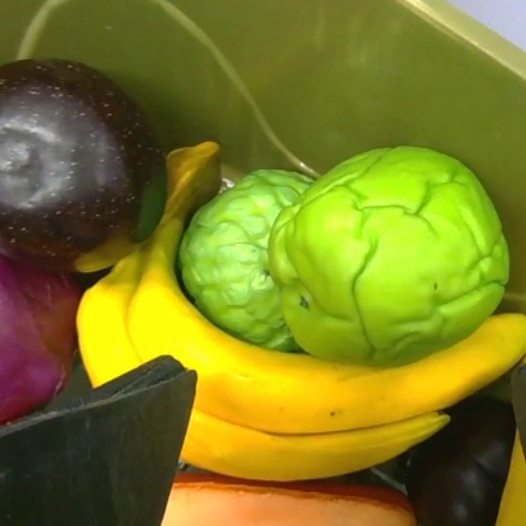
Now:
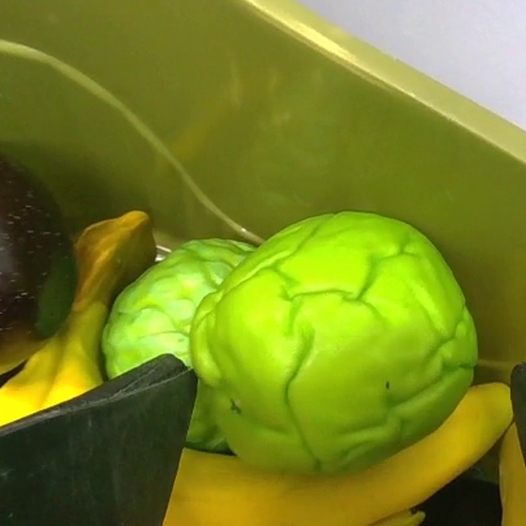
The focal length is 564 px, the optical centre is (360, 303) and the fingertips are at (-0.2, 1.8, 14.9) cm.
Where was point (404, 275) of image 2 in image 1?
[454, 198]
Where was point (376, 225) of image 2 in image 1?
[431, 157]
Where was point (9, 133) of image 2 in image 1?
[114, 63]
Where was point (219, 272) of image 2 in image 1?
[287, 195]
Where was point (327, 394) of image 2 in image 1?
[386, 289]
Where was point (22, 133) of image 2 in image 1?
[124, 64]
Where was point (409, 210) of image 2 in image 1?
[459, 147]
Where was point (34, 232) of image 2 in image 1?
[141, 146]
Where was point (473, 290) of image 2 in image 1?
[508, 225]
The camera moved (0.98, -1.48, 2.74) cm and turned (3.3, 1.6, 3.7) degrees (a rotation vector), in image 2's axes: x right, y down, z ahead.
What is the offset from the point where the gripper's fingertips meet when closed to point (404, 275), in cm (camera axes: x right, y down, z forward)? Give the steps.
In image 1: (454, 198)
Lens distortion: small
With the camera's turn undone = (454, 198) rotated by (-3.3, -1.6, -3.7) degrees = (431, 226)
Shift in y = 226 - 275 = -49 px
Pixels from centre = 226 - 303 = -77 px
Depth = (focal length · move down - pixels from centre · move ahead) / shift = (564 · (-1.48) - (-77) · 2.74) / (-49) = (-834.72 - (-210.98)) / (-49) = -623.74 / (-49) = 12.7 cm
Right of the camera = (x - centre x) · depth / focal length = (404 - 360) · 12.7 / 564 = 1.0 cm
Down from the camera = (y - centre y) · depth / focal length = (275 - 303) · 12.7 / 564 = -0.6 cm
Offset = (right, down, depth) - fingertips = (1.0, -0.6, 12.7) - (-0.2, 1.8, 14.9) = (1.2, -2.4, -2.2) cm
Would closing now pinch that exact spot? no
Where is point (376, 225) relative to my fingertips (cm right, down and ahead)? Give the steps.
In image 1: (431, 157)
Lens distortion: small
With the camera's turn undone = (431, 157) rotated by (-3.3, -1.6, -3.7) degrees = (406, 188)
Shift in y = 188 - 225 = -37 px
Pixels from centre = 188 - 303 = -115 px
Depth = (focal length · move down - pixels from centre · move ahead) / shift = (564 · (-1.48) - (-115) · 2.74) / (-37) = (-834.72 - (-315.1)) / (-37) = -519.62 / (-37) = 14.0 cm
Right of the camera = (x - centre x) · depth / focal length = (376 - 360) · 14.0 / 564 = 0.4 cm
Down from the camera = (y - centre y) · depth / focal length = (225 - 303) · 14.0 / 564 = -1.9 cm
Offset = (right, down, depth) - fingertips = (0.4, -1.9, 14.0) - (-0.2, 1.8, 14.9) = (0.6, -3.7, -0.9) cm
Would closing now pinch that exact spot? no
